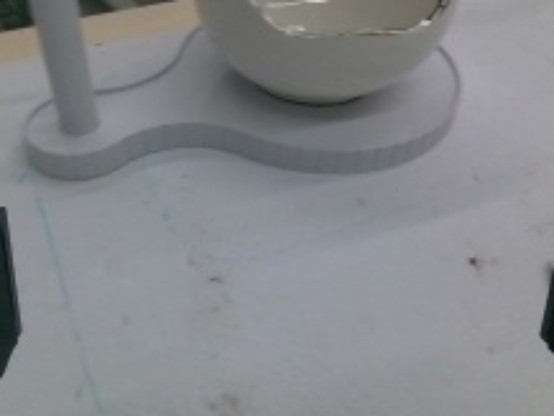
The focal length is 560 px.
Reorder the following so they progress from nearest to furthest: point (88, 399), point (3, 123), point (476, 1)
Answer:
1. point (88, 399)
2. point (3, 123)
3. point (476, 1)

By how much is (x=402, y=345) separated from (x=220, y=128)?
140 mm

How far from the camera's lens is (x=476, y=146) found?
31.5cm

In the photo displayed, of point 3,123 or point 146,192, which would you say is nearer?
point 146,192

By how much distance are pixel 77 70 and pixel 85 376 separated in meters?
0.141

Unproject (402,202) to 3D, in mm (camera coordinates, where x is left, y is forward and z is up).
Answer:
(-60, 279, 3)

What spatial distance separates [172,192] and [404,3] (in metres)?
0.166

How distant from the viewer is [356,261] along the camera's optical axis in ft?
0.822

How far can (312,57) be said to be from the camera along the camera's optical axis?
25.5cm

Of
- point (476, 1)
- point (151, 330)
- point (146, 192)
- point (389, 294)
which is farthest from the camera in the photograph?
point (476, 1)

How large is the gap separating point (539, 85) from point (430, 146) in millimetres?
109

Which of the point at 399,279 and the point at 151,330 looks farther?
the point at 399,279

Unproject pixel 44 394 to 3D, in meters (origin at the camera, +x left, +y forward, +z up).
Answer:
(0.084, 0.194, -0.068)

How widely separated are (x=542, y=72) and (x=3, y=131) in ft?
1.099

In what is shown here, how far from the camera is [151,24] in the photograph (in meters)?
0.424

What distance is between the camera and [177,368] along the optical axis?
20.6 centimetres

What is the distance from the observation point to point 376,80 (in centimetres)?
27.6

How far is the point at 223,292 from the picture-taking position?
233mm

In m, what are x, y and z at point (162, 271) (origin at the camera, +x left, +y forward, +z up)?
(0.050, 0.237, -0.028)

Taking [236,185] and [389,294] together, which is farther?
[236,185]

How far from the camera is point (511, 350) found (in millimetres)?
225

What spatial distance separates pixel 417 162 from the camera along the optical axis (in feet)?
0.989

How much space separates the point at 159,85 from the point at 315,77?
0.095 m
